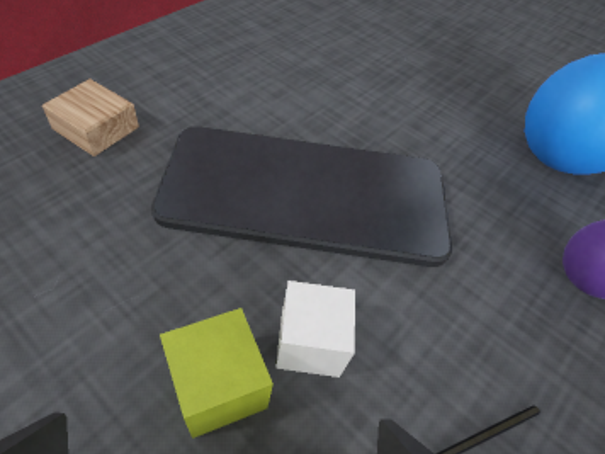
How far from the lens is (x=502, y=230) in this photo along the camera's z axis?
24.8 centimetres

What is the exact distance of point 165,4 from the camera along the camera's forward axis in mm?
2180

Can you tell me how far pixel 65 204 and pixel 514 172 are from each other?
0.887 feet

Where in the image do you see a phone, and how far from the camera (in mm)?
(305,196), 234 mm

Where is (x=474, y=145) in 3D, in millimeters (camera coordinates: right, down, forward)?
(113, -53, 294)

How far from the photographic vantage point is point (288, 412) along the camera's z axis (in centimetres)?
16.7

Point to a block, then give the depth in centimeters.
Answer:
[316,329], 16.2 centimeters

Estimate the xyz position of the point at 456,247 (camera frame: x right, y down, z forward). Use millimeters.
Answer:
(83, 12, 236)

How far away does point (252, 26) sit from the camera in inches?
14.09

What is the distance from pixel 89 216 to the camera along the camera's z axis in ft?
0.709

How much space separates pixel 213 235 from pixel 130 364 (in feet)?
0.257

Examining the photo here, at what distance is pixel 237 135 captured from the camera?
0.850 feet

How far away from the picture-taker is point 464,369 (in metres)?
0.191

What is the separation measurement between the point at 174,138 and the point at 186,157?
29mm

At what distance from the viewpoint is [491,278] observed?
0.226m
